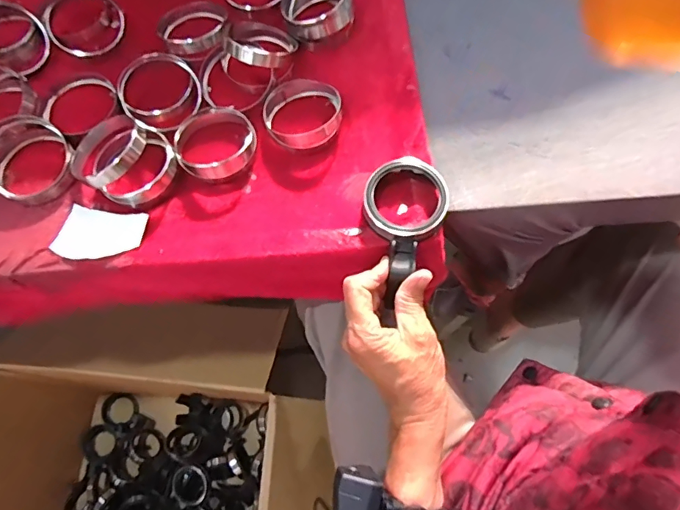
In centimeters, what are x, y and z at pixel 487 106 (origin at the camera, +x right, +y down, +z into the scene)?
(14.6, -14.8, 46.9)

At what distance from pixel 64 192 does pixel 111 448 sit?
0.777 m

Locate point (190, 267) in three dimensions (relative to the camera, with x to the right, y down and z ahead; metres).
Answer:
(-0.130, 0.011, 0.409)

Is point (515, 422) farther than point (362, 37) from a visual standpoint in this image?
No

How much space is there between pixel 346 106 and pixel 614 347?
41.5cm

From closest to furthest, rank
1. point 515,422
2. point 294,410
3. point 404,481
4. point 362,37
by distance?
point 404,481 < point 515,422 < point 362,37 < point 294,410

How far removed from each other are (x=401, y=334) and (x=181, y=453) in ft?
2.624

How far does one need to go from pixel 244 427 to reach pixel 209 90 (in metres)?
0.777

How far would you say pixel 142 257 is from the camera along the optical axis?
0.401 meters

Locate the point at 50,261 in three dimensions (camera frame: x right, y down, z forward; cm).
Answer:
(-24.6, 0.5, 40.0)

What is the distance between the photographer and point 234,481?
0.987 m

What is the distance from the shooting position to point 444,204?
395 millimetres

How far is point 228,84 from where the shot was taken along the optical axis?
458 millimetres

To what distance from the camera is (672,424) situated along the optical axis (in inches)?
10.45

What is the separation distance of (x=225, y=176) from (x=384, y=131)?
15.1 centimetres

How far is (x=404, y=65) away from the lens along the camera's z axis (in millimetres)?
466

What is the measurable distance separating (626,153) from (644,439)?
0.286 metres

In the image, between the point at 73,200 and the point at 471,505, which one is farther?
the point at 73,200

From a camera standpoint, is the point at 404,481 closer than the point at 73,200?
Yes

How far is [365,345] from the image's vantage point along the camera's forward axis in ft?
1.178

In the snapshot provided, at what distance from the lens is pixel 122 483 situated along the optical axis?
3.111ft

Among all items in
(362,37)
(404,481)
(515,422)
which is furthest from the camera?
(362,37)

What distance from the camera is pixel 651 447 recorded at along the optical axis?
0.258 m
